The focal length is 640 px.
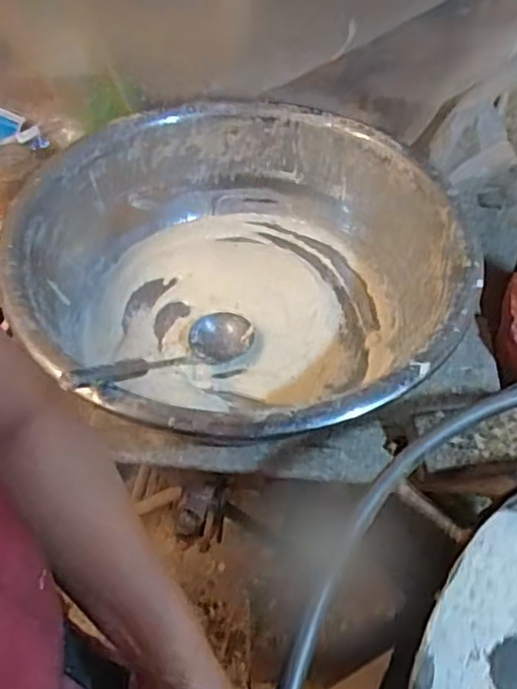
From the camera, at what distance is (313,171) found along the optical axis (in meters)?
1.04

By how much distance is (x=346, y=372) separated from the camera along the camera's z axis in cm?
90.0

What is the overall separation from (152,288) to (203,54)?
37.2cm

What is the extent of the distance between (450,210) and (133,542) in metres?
0.64

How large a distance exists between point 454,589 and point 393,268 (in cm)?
58.5

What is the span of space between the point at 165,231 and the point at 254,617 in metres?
0.70

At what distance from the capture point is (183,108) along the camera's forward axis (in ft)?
3.22

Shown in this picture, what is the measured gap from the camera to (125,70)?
0.99 meters

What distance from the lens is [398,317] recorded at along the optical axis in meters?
0.95

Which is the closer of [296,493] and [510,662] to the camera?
[510,662]

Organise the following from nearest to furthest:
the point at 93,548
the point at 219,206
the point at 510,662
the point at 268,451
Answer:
the point at 93,548, the point at 510,662, the point at 268,451, the point at 219,206

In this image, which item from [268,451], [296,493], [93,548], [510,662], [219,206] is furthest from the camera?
[296,493]

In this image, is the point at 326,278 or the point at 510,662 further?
the point at 326,278

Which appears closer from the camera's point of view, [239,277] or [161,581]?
[161,581]

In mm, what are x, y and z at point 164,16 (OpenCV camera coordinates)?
(-138, -484, 913)

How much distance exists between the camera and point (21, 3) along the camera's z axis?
932 mm

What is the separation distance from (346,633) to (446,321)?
2.386ft

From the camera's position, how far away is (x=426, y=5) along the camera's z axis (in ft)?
2.81

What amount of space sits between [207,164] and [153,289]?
0.771 ft

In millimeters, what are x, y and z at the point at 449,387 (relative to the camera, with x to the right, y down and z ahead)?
(268, 59, 894)

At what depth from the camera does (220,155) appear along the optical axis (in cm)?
104.2

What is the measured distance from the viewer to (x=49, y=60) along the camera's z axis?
3.271 feet

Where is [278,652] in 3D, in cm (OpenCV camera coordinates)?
(3.4, 52.1, 111.5)
